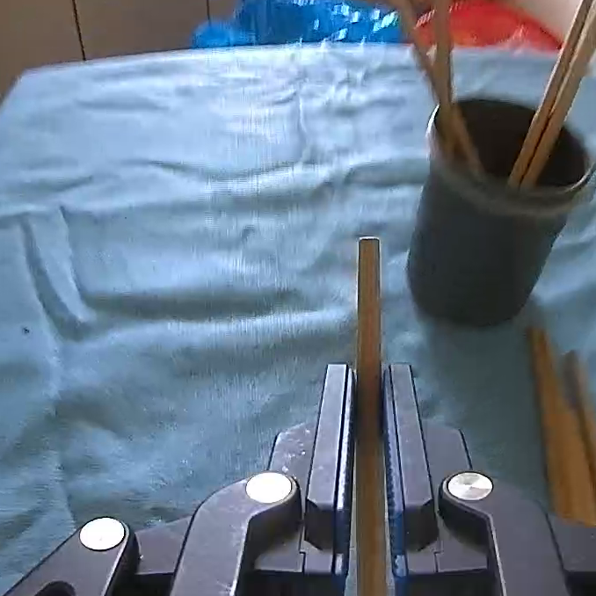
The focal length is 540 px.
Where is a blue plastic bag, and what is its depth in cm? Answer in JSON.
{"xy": [287, 5], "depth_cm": 80.1}
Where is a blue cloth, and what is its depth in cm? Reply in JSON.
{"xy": [127, 299], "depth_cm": 28.2}
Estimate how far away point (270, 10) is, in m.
0.82
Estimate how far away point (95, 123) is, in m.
0.40
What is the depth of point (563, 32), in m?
0.96
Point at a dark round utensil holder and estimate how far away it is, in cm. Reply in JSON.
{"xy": [483, 239], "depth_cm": 24.7}
